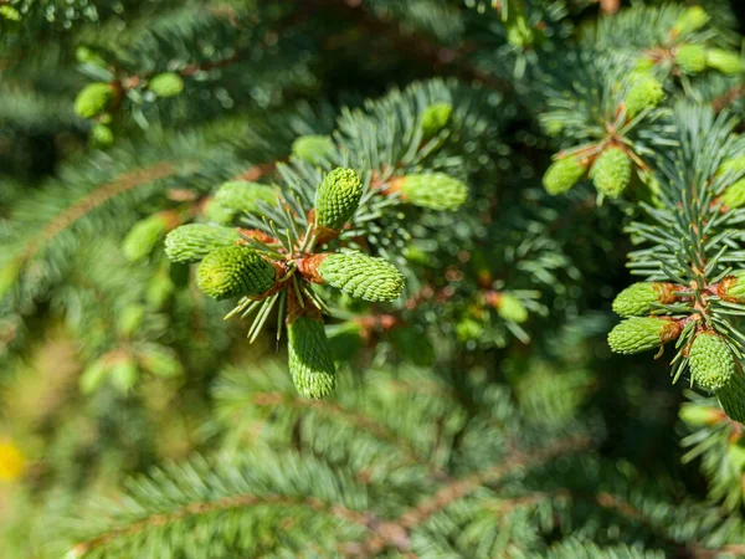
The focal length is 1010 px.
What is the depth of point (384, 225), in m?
0.31
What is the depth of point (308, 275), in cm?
26.5
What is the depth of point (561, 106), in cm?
32.4
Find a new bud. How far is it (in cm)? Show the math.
Location: (235, 273)
Edge pixels: (196, 273), (276, 272)
Apparent size = sqrt((276 - 196)^2 + (273 - 272)^2) = 80 px
Physical size: about 1.9 cm
Depth = focal length * physical size / apparent size = 1010 * 1.9 / 80 = 24.0 cm
